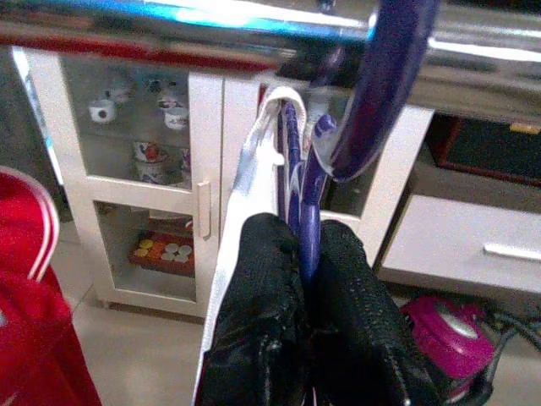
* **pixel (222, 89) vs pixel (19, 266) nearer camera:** pixel (19, 266)
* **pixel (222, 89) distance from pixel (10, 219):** 14.2 in
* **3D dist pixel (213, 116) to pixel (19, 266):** 15.1 in
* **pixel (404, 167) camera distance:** 22.5 in
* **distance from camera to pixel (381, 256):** 28.7 in
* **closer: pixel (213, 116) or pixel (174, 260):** pixel (213, 116)
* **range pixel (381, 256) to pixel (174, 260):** 21.3 in
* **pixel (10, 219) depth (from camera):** 11.4 in
